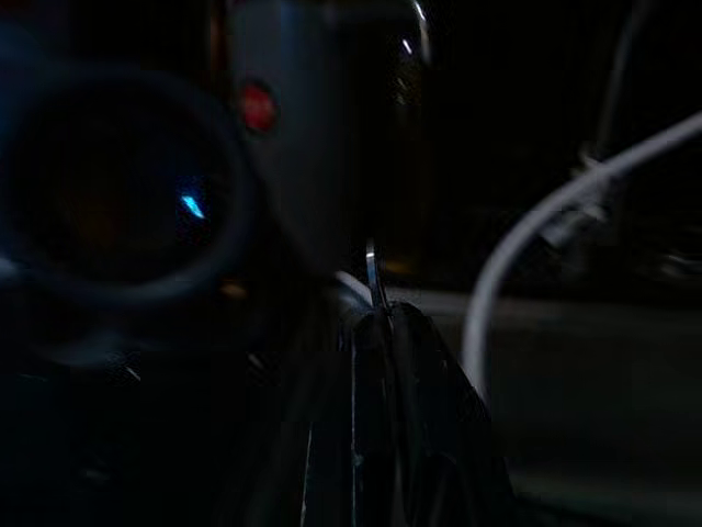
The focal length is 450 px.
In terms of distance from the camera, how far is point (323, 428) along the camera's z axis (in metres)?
0.072

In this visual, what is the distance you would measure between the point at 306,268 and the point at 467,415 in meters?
0.398

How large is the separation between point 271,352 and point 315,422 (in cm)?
32.2

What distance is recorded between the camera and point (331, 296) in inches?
18.95

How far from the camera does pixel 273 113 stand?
1.202ft

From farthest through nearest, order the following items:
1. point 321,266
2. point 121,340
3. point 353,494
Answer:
1. point 321,266
2. point 121,340
3. point 353,494

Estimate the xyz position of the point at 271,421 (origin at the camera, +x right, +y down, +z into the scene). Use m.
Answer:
(-0.062, 0.132, 0.350)

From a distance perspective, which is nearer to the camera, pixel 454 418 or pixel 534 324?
pixel 454 418

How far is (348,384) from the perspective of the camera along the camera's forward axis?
0.079m

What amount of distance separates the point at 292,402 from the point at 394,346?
324mm

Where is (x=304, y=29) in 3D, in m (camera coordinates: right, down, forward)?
(-0.036, -0.179, 0.354)

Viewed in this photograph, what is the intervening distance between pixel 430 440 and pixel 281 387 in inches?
13.02

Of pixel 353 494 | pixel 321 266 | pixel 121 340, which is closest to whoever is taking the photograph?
pixel 353 494

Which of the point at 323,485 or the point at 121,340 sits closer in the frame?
the point at 323,485

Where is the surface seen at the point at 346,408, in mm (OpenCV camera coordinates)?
(-1, 26, 74)

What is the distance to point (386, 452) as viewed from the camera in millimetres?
67

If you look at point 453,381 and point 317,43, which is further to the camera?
point 317,43

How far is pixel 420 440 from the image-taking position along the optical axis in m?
0.067

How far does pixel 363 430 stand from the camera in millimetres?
70

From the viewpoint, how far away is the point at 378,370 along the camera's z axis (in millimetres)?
80

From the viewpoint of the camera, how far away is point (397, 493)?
0.067m

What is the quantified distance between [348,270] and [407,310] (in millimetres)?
399
